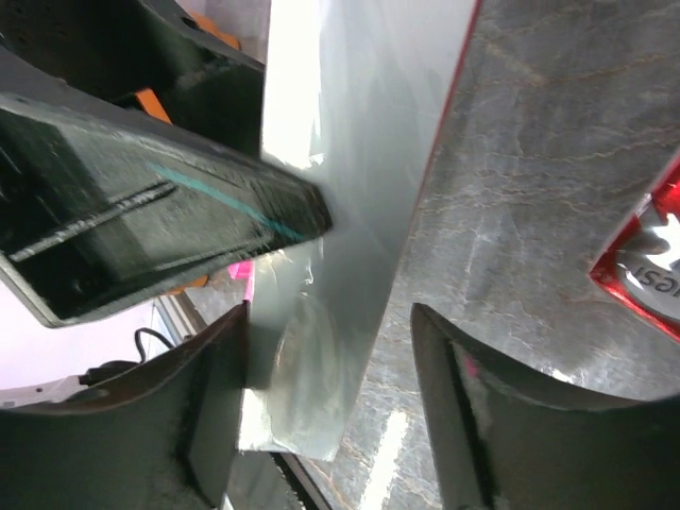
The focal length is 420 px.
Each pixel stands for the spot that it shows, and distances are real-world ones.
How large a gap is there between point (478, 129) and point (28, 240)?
0.687 ft

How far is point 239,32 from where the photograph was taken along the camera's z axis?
48.9 cm

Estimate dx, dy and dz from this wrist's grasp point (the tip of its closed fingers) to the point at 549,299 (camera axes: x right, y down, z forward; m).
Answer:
(0.102, 0.000, 0.046)

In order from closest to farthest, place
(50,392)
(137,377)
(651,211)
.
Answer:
1. (137,377)
2. (651,211)
3. (50,392)

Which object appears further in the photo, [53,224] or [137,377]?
[53,224]

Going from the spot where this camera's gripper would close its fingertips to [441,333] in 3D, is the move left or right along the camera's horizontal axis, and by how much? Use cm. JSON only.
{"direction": "right", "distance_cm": 3.0}

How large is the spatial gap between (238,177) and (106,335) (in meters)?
0.81

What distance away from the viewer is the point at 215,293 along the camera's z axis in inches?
21.14

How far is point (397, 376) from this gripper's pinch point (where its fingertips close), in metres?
0.14

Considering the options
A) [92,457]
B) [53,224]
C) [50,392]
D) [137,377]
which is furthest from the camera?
[50,392]

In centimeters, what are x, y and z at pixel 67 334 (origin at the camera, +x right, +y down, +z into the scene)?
(-47.7, 13.8, 72.5)

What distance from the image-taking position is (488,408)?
0.255ft

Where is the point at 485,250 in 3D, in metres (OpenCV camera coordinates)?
(0.079, -0.003, 0.223)

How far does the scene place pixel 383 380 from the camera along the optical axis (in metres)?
0.28

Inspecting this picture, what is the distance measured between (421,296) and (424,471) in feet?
0.35

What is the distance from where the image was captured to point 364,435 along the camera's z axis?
29.8 cm

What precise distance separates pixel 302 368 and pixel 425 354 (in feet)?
0.13

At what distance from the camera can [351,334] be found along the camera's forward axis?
0.12 metres

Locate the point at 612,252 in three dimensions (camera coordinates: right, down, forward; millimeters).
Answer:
(93, -1, 140)

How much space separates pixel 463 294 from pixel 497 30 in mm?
143

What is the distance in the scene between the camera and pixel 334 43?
3.21 inches

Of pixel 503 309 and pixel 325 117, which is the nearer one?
pixel 325 117

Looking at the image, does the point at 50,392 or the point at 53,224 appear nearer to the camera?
the point at 53,224

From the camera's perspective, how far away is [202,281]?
55.7cm

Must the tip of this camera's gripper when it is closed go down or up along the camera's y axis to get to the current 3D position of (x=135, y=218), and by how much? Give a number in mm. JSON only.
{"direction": "up", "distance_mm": 30}

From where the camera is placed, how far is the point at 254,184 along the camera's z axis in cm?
9.1

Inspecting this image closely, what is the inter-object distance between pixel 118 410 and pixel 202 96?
12.2 cm
